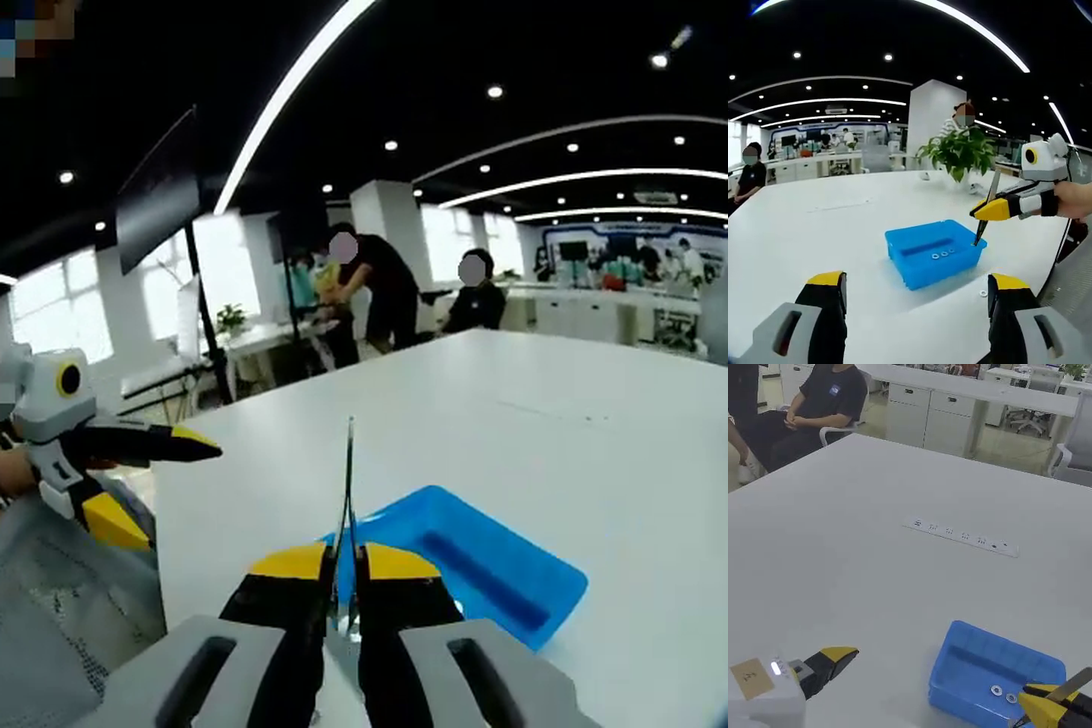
1. Give me the range from the camera to the container at column 490, row 571. [meters]
0.20 meters
2. Please tell me the depth of the surface at column 208, row 180 as seen from the camera. [meters]
2.98 meters
3. Roughly how far is the container at column 490, row 571 from the surface at column 194, row 472 in the actual scene? [meters]
0.45 meters
